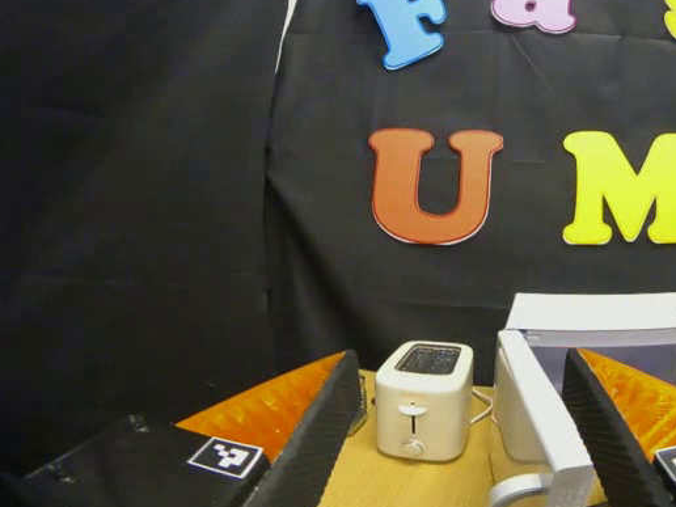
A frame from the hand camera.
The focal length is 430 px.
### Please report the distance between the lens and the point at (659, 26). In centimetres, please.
62.7 centimetres

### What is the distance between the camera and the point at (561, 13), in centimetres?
73.2 centimetres

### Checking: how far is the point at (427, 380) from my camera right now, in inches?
19.6 inches

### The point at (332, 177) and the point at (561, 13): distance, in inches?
28.1 inches

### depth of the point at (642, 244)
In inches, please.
27.7 inches

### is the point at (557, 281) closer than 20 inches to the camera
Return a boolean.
false

